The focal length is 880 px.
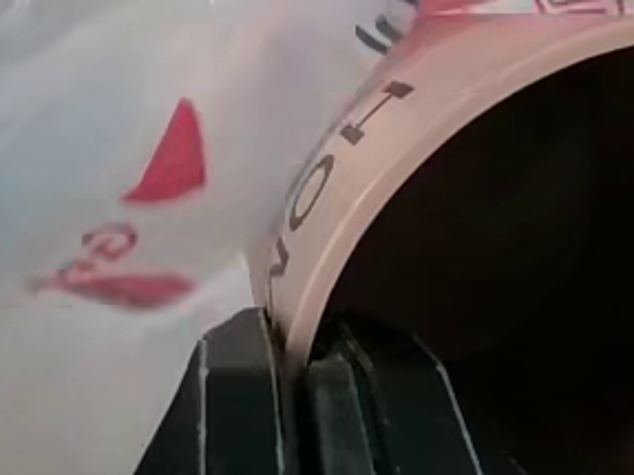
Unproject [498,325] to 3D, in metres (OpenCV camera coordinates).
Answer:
(0.030, 0.015, 0.153)

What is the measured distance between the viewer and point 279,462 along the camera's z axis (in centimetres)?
6.5

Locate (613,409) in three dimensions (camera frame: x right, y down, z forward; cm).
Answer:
(4.3, 2.5, 13.2)

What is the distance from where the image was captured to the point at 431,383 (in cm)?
7.4

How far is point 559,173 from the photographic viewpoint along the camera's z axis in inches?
5.60

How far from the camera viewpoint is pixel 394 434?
0.223ft

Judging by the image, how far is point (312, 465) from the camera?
2.69 inches

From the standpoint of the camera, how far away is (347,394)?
7.3cm

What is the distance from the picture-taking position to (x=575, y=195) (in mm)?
143

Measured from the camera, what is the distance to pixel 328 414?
0.071 meters

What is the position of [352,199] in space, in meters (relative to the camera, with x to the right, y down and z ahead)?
(0.003, -0.003, 0.079)

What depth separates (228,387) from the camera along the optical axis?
0.072 m
